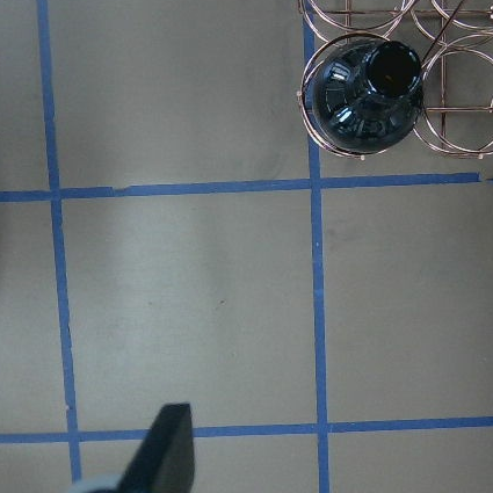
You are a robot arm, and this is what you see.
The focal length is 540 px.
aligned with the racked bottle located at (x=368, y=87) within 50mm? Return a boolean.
False
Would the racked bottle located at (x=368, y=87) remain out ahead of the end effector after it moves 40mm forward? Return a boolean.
True
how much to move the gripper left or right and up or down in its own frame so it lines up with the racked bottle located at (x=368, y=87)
Right by 13mm and up by 109mm
